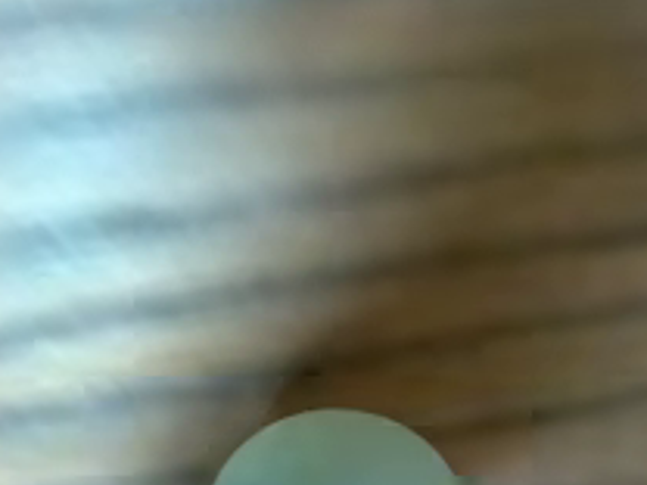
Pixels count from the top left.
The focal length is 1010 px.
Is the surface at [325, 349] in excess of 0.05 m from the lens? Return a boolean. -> true
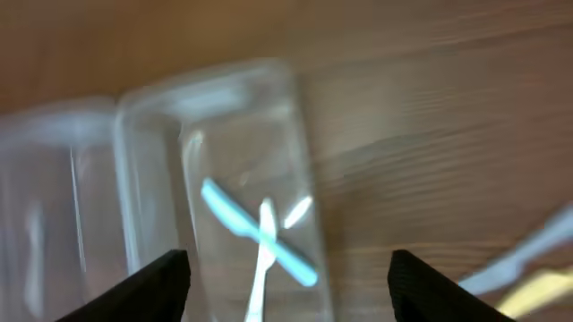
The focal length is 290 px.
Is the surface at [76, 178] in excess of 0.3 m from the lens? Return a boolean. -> true
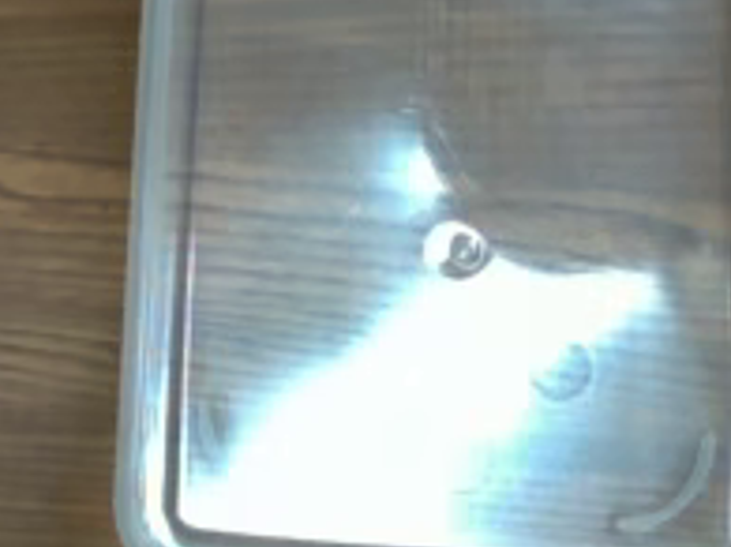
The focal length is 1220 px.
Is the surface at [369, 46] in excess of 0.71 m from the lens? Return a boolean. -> false
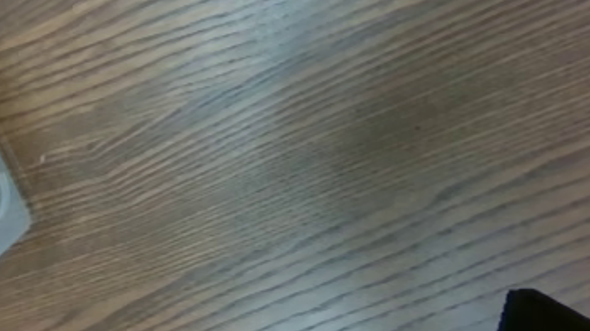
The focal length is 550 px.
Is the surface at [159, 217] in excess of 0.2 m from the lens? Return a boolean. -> true
